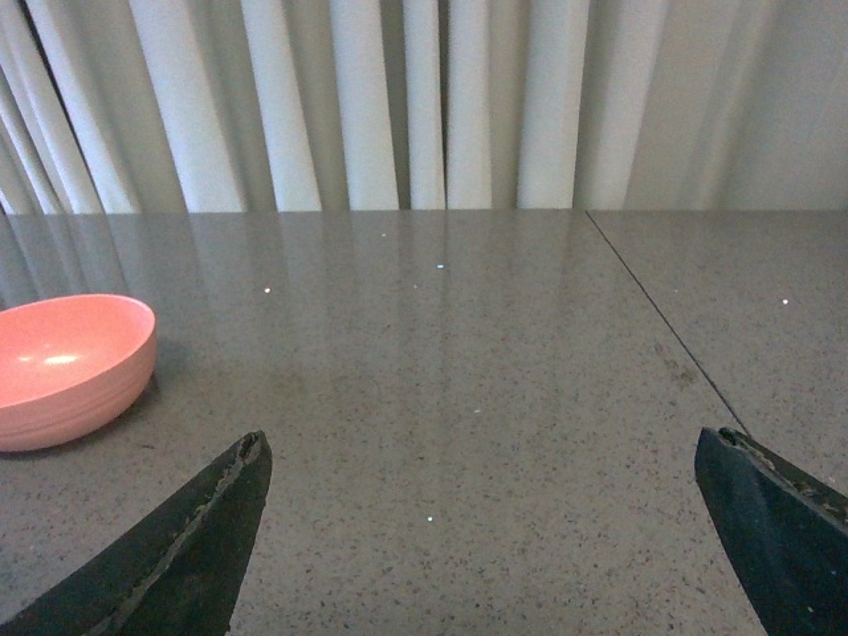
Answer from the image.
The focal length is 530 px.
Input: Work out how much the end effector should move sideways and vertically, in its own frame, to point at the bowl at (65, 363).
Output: To line the gripper up with the bowl at (65, 363) in its own frame, it should move 0.272 m to the left and 0.148 m down.
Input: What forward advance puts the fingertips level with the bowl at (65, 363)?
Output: Projected onto the approach axis, the distance from the fingertips to the bowl at (65, 363) comes to 0.241 m.
